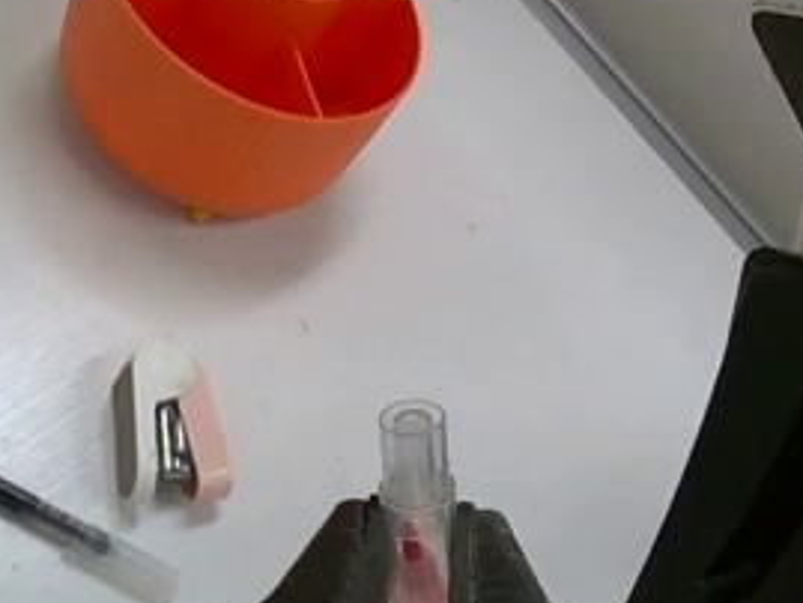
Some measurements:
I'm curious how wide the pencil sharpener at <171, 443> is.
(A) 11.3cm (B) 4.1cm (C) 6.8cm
B
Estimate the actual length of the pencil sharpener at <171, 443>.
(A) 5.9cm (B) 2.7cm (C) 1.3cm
A
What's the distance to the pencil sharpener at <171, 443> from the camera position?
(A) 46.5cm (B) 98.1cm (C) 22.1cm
A
